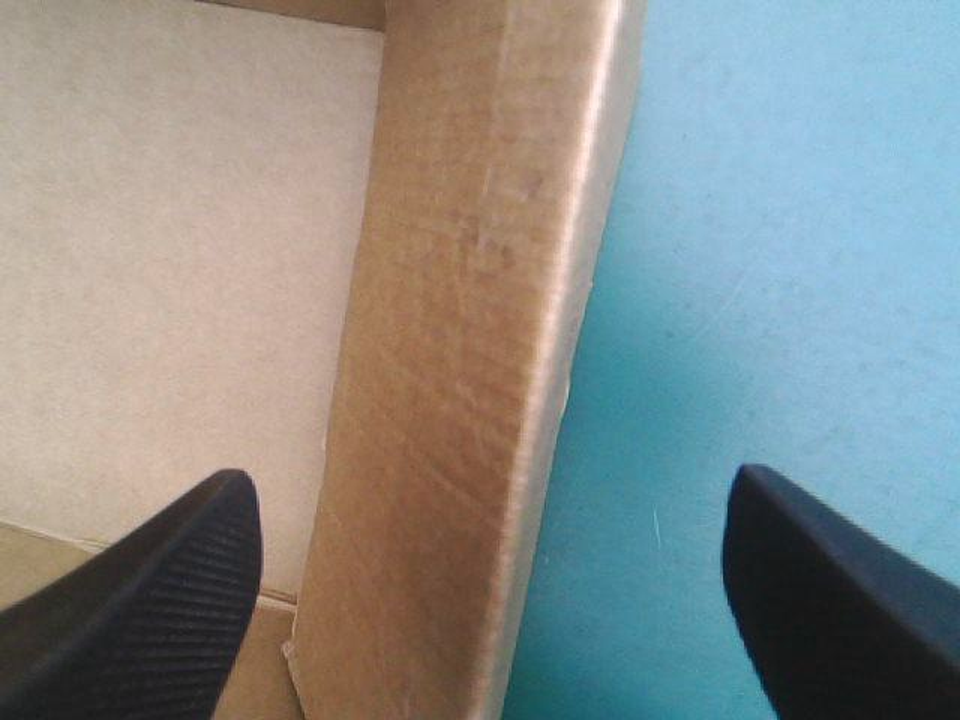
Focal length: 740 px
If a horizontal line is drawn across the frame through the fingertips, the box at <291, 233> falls above it.
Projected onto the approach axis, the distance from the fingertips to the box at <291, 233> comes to 11.0 centimeters.
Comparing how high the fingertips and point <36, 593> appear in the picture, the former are higher.
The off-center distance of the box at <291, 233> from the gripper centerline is 5.7 centimeters left.
